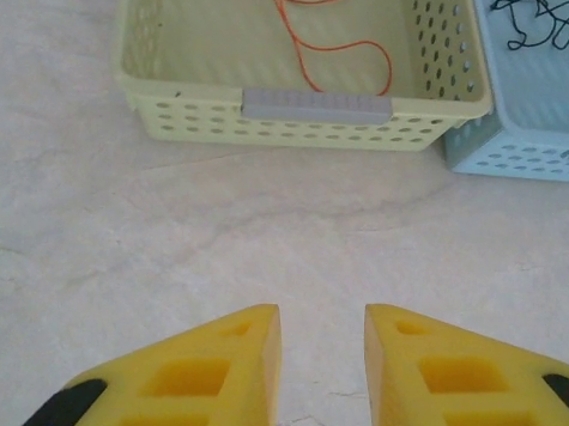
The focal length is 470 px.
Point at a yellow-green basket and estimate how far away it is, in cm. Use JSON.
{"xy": [302, 108], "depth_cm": 24.0}
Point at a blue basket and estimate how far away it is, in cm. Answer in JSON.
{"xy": [566, 144], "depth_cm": 26.5}
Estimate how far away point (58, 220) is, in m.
0.271
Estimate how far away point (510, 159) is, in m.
0.310
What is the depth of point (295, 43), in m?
0.350
